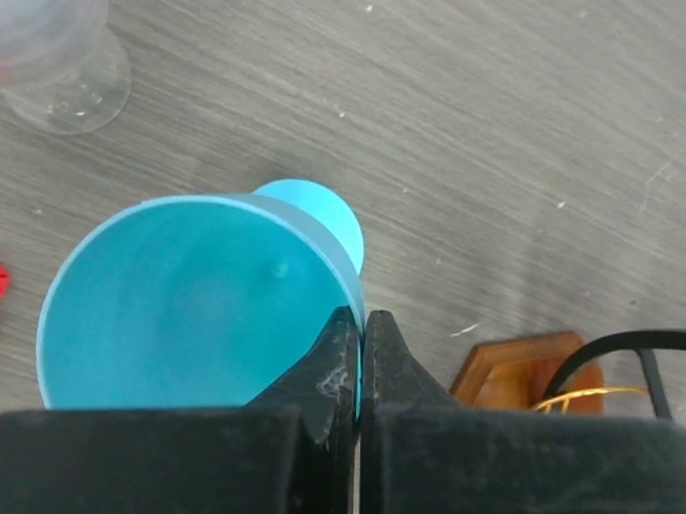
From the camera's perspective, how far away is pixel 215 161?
0.329 m

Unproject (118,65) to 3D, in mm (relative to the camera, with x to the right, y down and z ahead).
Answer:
(-127, -109, 309)

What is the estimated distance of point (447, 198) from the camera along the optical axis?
1.237 feet

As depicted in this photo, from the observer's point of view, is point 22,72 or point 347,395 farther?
point 22,72

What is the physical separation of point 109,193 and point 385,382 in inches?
10.58

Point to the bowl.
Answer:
(187, 305)

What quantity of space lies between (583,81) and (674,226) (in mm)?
150

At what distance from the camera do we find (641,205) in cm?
43.0

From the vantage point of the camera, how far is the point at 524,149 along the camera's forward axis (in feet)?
1.288

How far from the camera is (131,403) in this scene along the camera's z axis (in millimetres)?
157

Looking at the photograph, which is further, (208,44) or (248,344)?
(208,44)

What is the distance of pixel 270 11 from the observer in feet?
1.089

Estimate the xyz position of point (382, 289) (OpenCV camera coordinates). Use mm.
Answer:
(27, 22, 368)

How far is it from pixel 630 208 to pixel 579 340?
0.381 ft

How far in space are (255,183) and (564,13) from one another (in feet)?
0.873

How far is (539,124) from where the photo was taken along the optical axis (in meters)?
0.395

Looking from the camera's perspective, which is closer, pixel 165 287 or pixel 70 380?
pixel 70 380

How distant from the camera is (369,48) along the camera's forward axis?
13.87 inches
